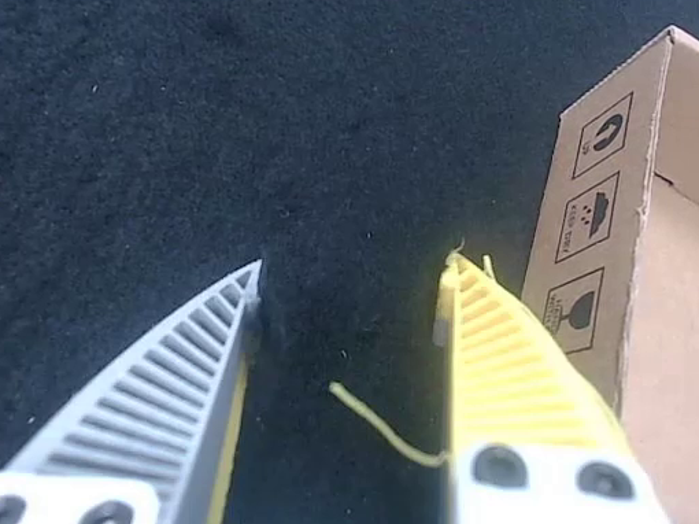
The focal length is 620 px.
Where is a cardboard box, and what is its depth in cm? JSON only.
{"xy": [661, 275], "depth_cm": 20.1}
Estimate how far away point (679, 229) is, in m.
0.21
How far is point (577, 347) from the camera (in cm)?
14.4
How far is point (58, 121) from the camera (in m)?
0.17
